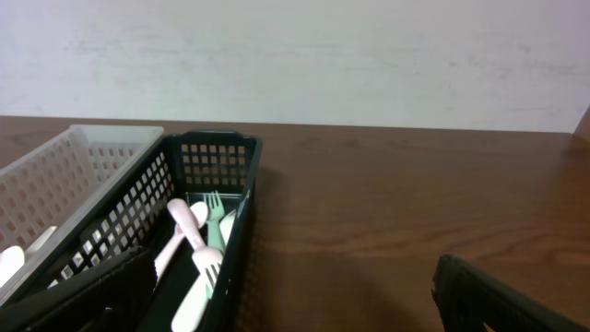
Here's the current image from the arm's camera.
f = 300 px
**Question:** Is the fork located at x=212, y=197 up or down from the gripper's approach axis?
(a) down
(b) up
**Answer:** a

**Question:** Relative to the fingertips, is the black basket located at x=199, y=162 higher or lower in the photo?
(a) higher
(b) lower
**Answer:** a

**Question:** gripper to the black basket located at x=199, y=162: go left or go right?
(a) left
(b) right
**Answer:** a

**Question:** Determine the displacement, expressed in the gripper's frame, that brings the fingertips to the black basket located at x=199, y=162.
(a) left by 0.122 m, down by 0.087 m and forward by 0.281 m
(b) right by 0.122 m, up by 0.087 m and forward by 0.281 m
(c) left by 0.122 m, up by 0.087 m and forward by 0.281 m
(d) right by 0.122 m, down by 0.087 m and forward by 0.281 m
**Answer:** a

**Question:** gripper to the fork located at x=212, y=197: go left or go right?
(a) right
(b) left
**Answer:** b

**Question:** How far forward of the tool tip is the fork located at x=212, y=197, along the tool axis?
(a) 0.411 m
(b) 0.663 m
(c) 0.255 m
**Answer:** c

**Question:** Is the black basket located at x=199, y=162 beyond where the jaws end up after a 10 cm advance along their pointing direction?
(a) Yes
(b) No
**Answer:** a

